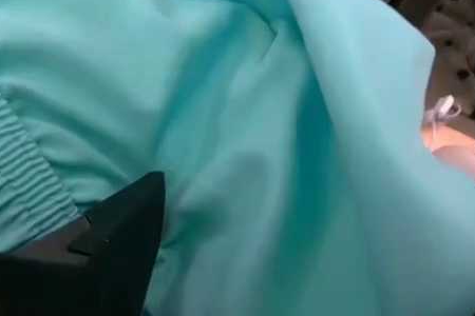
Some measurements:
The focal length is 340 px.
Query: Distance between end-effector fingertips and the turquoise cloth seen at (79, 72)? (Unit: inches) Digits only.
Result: 2.9
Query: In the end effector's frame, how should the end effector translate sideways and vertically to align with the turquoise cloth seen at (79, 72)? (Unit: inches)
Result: 2.4 to the left and 1.3 up
